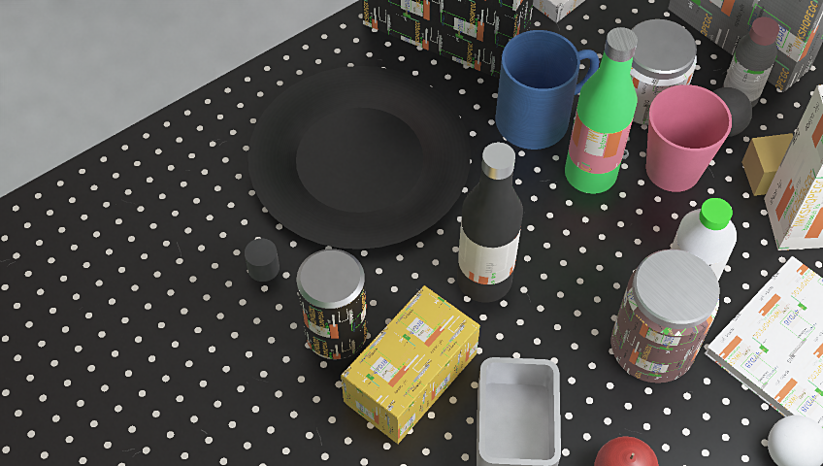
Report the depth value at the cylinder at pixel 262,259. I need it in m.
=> Roughly 1.29 metres
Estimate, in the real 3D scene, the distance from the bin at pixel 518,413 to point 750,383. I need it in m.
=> Roughly 0.24 metres
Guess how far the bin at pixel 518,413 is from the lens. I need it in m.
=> Roughly 1.23 metres
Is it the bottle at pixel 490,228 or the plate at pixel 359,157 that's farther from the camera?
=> The plate
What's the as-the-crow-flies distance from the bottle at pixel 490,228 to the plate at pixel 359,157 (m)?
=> Roughly 0.27 metres
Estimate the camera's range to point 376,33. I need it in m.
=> Roughly 1.49 metres
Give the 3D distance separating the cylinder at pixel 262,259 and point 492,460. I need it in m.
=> Roughly 0.33 metres
